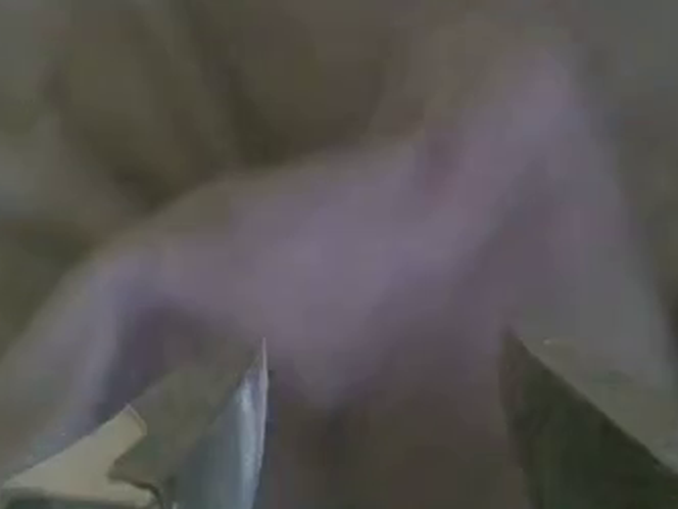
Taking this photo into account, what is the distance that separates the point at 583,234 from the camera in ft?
0.581

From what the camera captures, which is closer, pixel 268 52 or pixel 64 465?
pixel 64 465

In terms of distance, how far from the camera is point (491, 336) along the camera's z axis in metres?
0.171

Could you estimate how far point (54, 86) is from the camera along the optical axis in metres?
0.188

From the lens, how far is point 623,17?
193mm

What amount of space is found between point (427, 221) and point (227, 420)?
0.355ft

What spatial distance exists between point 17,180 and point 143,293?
0.172 feet

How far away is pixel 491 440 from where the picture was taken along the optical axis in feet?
0.540

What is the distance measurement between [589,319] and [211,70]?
0.122 metres

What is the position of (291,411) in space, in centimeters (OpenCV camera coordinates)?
(-1.2, 3.9, 16.5)

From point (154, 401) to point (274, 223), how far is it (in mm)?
97

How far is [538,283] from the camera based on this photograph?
0.174 meters

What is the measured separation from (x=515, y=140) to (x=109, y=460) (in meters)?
0.145

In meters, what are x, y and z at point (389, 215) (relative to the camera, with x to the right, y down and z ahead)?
(0.013, -0.010, 0.172)

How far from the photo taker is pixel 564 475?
0.276 feet

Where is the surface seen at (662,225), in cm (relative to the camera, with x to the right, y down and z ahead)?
(8.6, -0.8, 17.8)

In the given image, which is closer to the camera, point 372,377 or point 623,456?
point 623,456

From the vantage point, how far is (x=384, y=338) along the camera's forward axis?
169mm

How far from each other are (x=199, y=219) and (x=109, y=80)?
0.053 m

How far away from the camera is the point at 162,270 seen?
16.6cm

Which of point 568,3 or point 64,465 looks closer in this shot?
point 64,465
